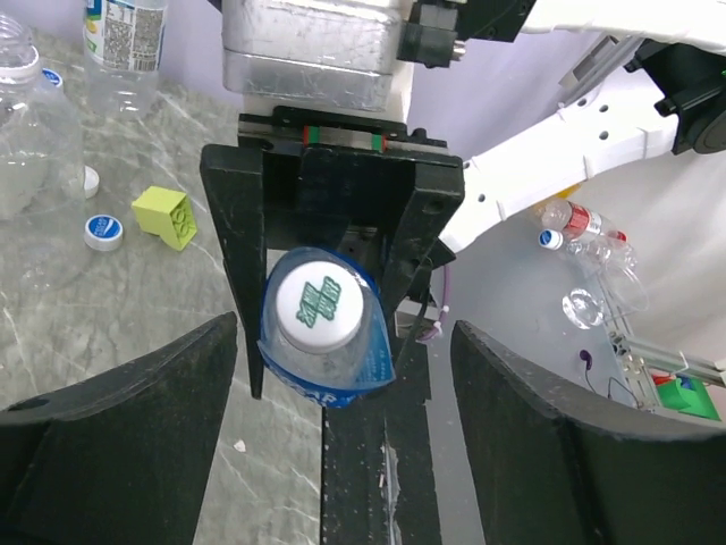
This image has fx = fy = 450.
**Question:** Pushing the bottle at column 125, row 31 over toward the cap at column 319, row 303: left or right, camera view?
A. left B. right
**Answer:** B

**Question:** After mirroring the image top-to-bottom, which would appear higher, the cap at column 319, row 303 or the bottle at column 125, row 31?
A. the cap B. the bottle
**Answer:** A

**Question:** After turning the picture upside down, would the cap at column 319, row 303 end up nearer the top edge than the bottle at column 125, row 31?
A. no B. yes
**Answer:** B

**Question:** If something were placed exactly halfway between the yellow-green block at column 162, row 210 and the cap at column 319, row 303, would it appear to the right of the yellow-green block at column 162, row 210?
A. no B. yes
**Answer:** B

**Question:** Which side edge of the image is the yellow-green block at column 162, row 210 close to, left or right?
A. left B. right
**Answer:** A

